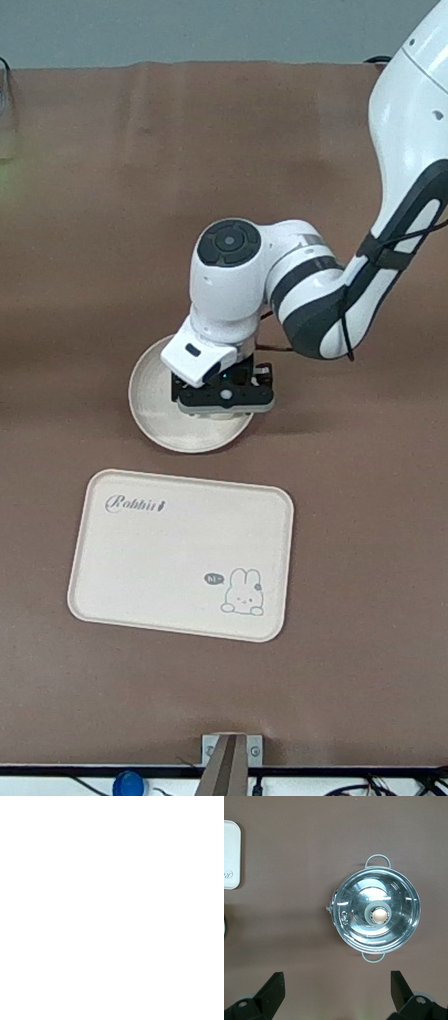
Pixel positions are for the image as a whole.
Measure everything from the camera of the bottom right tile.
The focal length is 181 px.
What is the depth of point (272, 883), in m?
0.611
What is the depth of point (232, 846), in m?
0.588
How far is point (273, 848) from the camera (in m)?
0.595
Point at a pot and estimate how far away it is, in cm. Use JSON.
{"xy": [376, 915], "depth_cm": 45.1}
